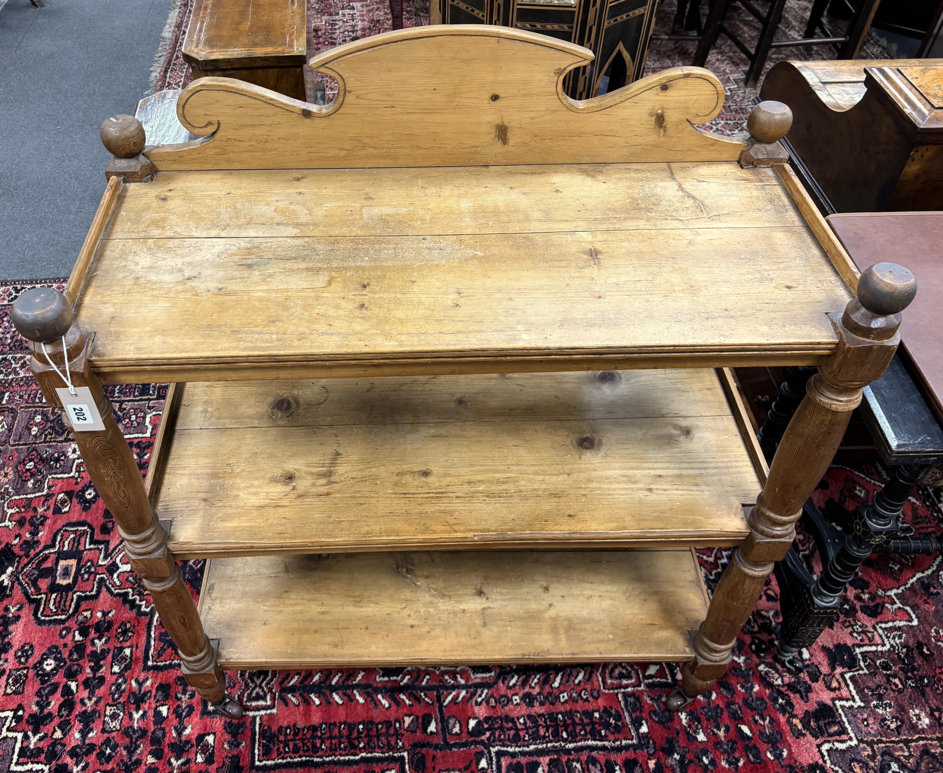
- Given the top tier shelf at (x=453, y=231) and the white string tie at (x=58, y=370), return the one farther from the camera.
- The top tier shelf is deeper.
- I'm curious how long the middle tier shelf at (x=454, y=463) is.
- I'd put the middle tier shelf at (x=454, y=463) at 0.93m.
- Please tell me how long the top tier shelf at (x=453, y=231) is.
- Best guess, 1.00m.
